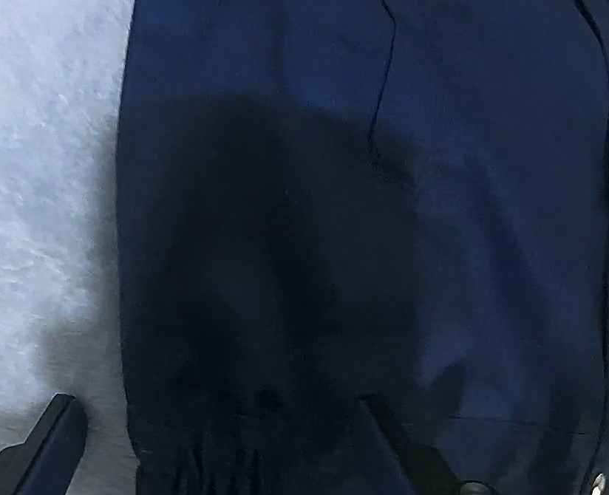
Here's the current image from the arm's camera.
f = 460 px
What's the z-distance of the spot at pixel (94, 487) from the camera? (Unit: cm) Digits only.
10.9

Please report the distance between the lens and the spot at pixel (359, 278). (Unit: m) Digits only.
0.126

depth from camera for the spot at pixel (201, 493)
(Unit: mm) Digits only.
100

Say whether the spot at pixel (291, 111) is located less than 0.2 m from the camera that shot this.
Yes.

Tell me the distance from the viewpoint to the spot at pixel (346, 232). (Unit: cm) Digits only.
12.6

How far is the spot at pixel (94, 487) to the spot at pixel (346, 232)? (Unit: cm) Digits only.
10.4

